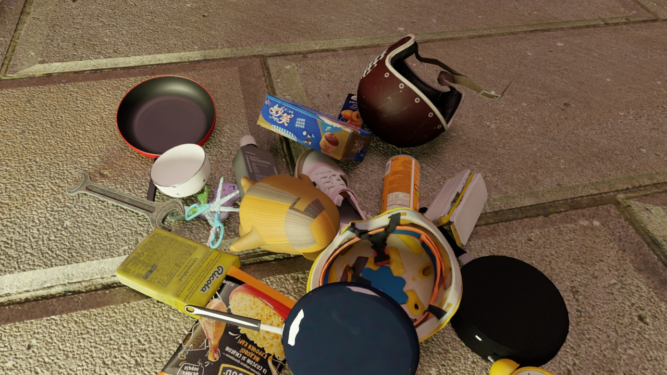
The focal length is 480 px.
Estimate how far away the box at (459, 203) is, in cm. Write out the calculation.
Opposite edges: (481, 175), (445, 227)
True size ≈ 12.6 cm
Size in the image = sqrt((481 - 445)^2 + (227 - 175)^2) = 63 px
Depth = focal length * true size / size in the image = 480 * 12.6 / 63 = 96.0 cm
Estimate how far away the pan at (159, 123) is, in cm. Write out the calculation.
Opposite edges: (116, 118), (215, 118)
True size ≈ 21.4 cm
Size in the image = 215 - 116 = 99 px
Depth = focal length * true size / size in the image = 480 * 21.4 / 99 = 103.8 cm
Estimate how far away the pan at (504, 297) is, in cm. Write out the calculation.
Opposite edges: (440, 228), (552, 358)
True size ≈ 31.0 cm
Size in the image = sqrt((552 - 440)^2 + (358 - 228)^2) = 172 px
Depth = focal length * true size / size in the image = 480 * 31.0 / 172 = 86.5 cm
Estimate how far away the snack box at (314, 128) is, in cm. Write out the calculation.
Opposite edges: (261, 109), (366, 152)
True size ≈ 24.4 cm
Size in the image = sqrt((366 - 261)^2 + (152 - 109)^2) = 113 px
Depth = focal length * true size / size in the image = 480 * 24.4 / 113 = 103.6 cm
